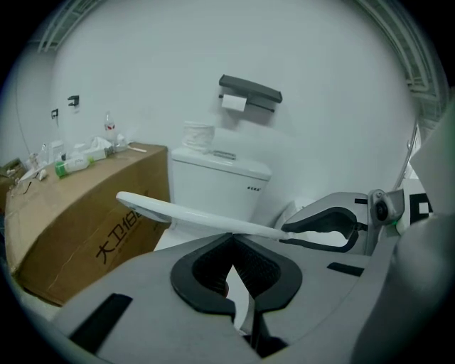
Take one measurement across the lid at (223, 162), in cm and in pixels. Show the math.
Actual span: about 34.5 cm
Edges: (172, 151), (271, 173)
Span in the image = sqrt((271 - 172)^2 + (173 - 151)^2) = 101 px
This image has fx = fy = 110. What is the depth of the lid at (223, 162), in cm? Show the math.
Distance = focal length * actual span / span in the image = 110 * 34.5 / 101 = 37.6 cm
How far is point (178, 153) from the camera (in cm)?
33.3
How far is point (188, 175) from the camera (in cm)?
36.3
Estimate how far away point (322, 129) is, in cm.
49.3
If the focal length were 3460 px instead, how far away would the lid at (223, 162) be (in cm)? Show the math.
Distance = focal length * actual span / span in the image = 3460 * 34.5 / 101 = 1181.9 cm
